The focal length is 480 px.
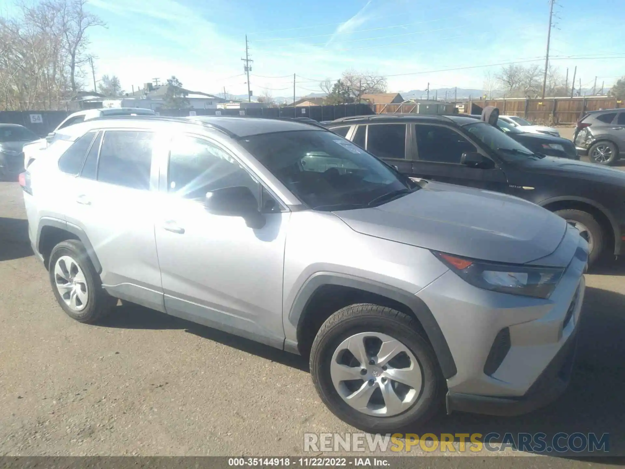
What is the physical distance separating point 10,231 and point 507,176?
24.7 feet

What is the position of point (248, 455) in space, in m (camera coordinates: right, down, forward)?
(-0.36, 1.23, 2.69)

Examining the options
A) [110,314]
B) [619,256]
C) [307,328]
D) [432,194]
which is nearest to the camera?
[307,328]

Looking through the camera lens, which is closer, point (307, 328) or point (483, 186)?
point (307, 328)

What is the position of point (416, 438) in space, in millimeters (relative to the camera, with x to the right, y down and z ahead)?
(598, 1178, 2783)

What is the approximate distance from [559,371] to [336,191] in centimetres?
172

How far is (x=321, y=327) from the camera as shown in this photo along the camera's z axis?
9.37ft

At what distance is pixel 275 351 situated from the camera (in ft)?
12.5

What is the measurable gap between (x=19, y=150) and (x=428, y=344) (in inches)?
591

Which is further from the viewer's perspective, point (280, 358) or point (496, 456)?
point (280, 358)

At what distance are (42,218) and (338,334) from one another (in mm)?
3100

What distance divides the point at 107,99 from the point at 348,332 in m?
51.1

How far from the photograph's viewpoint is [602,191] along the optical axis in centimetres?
512

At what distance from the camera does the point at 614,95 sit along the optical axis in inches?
2232

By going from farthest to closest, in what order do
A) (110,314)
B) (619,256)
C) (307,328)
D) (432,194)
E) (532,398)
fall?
(619,256) > (110,314) > (432,194) > (307,328) > (532,398)

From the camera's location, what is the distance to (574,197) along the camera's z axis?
17.2 feet

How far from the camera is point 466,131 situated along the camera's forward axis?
5934 millimetres

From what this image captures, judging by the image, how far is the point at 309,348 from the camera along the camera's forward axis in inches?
124

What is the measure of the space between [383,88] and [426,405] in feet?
245

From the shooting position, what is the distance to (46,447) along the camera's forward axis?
2.76m

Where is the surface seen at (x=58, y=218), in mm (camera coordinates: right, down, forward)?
(-2204, -137, 4188)

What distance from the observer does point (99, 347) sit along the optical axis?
3908 mm

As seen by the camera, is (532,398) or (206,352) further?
(206,352)
